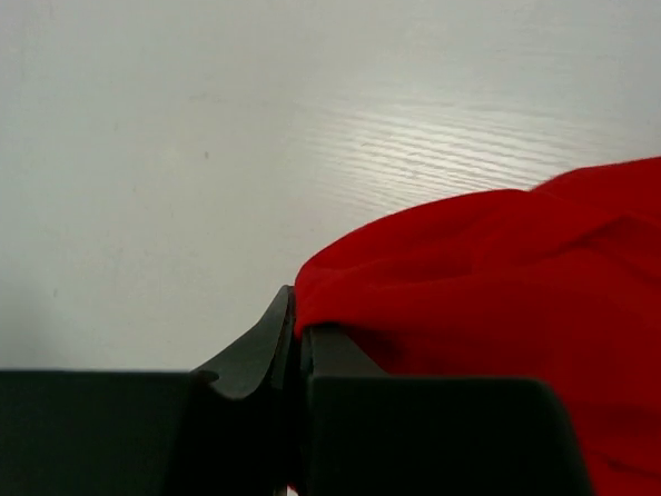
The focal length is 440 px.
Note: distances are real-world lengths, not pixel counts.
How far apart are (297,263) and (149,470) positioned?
0.267 metres

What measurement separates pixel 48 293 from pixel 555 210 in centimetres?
39.4

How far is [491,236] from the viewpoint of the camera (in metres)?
0.215

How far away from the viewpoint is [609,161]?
0.239 m

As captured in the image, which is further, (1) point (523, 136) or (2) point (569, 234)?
(1) point (523, 136)

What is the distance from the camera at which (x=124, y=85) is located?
342mm

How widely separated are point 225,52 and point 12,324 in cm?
30.8

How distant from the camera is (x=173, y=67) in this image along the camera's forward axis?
12.86 inches

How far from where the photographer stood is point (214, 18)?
1.033ft

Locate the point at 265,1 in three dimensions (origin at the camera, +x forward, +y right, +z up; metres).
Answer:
(0.302, -0.046, 0.173)

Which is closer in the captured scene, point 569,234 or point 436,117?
point 569,234

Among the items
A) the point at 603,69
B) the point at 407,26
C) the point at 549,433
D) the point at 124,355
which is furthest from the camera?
the point at 124,355

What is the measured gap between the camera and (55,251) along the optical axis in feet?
1.209

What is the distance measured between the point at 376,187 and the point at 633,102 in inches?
5.77

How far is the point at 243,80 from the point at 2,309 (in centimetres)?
30.8

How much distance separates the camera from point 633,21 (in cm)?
23.4

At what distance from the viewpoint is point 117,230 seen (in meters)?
0.346

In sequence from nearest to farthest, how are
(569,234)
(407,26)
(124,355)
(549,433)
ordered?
1. (549,433)
2. (569,234)
3. (407,26)
4. (124,355)

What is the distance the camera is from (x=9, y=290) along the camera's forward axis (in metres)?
0.387

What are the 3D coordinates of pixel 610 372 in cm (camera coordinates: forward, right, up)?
(19.5, 12.5, -5.5)

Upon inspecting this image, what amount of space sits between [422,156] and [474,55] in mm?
66

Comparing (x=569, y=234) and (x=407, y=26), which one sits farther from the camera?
(x=407, y=26)

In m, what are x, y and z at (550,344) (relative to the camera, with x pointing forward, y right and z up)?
(0.194, 0.098, -0.043)
